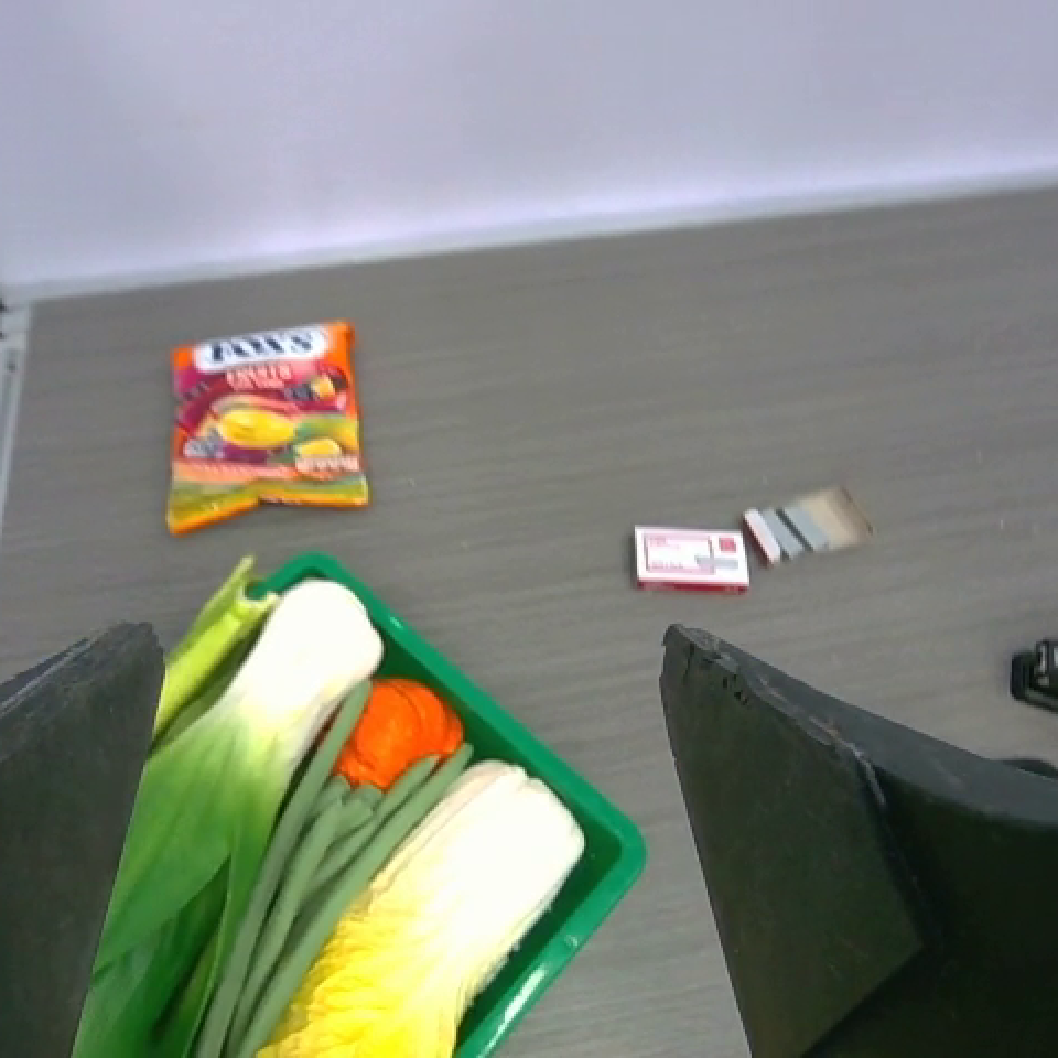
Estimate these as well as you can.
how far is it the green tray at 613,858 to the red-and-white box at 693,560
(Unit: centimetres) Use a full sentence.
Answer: The Euclidean distance from the green tray at 613,858 to the red-and-white box at 693,560 measures 20.9 centimetres.
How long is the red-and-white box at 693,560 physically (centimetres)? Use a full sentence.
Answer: Measured along its longest side, the red-and-white box at 693,560 is about 6.9 centimetres.
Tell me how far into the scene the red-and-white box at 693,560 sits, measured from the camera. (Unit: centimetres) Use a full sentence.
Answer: From the viewpoint of this photo, the red-and-white box at 693,560 is 54.4 centimetres away.
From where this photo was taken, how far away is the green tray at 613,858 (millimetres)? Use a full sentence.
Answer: From where the picture was taken, the green tray at 613,858 is about 406 millimetres away.
